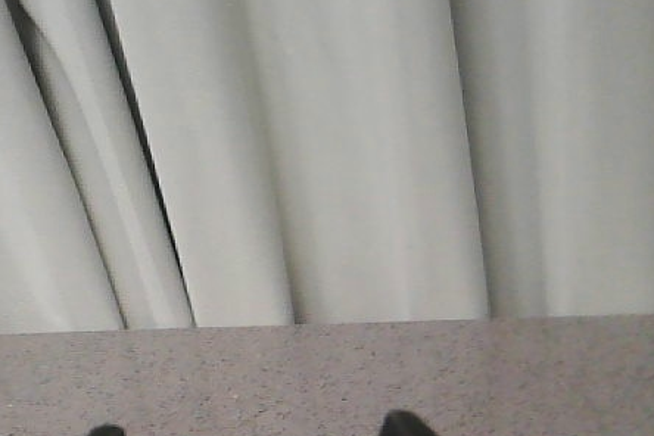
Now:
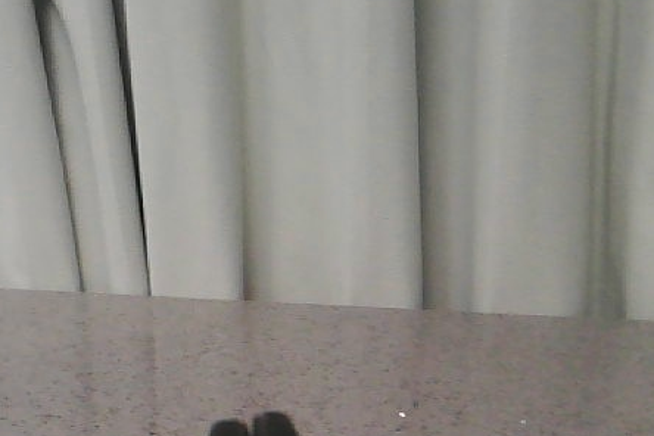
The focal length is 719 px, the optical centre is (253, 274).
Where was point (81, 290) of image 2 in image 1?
[125, 328]
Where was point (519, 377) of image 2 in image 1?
[613, 418]
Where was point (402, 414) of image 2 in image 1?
out of view
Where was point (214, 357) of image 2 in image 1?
[273, 415]
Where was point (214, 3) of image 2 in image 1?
[219, 12]
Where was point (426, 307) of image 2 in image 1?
[495, 315]
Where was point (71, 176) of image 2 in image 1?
[94, 211]
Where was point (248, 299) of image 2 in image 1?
[300, 323]
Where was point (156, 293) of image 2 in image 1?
[202, 324]
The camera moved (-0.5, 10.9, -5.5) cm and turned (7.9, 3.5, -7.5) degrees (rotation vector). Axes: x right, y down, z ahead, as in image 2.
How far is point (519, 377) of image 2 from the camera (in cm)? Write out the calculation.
Match in image 1: (613, 418)
Lens distortion: small
Without the rotation = (613, 418) rotated by (-7.9, -3.5, 7.5) degrees = (545, 563)
Shift in y = 563 - 377 = 186 px
Pixels from centre = 563 - 274 = 289 px
Depth = (focal length * move down - pixels from centre * move ahead) / shift = (719 * 10.9 - 289 * (-5.5)) / 186 = (7837.1 - (-1589.5)) / 186 = 9426.6 / 186 = 50.7 cm
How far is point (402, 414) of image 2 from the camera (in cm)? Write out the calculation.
Match in image 1: out of view, so can't triangulate
Estimated depth: about 46.3 cm
